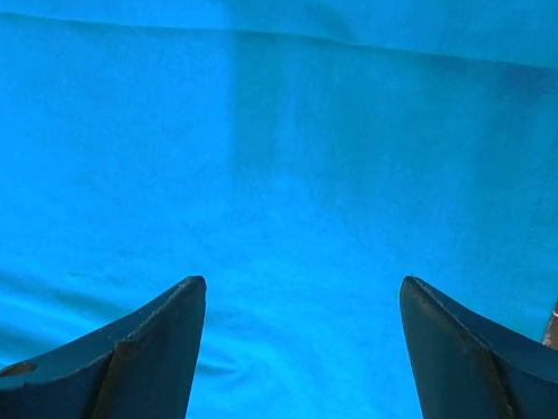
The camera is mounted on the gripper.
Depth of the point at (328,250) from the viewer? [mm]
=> Approx. 214 mm
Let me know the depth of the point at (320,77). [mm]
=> Approx. 190 mm
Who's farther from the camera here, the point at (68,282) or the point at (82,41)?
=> The point at (68,282)
